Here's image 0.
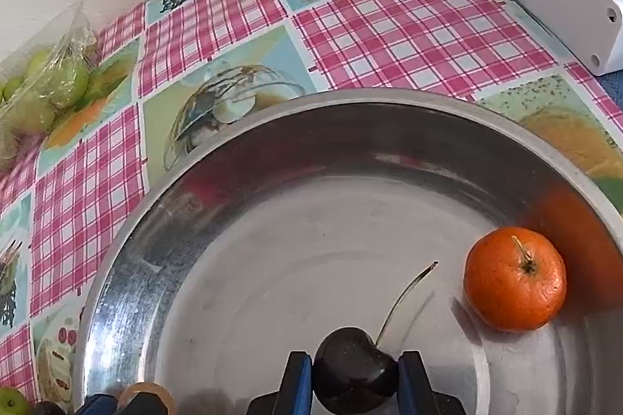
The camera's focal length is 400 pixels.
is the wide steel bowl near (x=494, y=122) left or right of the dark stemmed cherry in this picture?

right

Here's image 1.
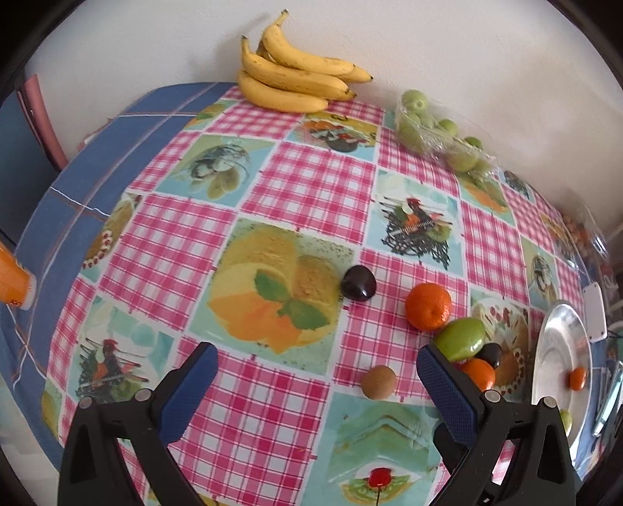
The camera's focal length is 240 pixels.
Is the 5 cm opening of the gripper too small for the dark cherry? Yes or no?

no

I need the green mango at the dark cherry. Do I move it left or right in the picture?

left

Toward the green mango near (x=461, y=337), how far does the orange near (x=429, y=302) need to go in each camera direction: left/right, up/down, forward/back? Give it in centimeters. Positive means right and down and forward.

+3.0, +2.9, -0.8

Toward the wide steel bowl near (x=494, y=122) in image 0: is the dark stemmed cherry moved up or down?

up

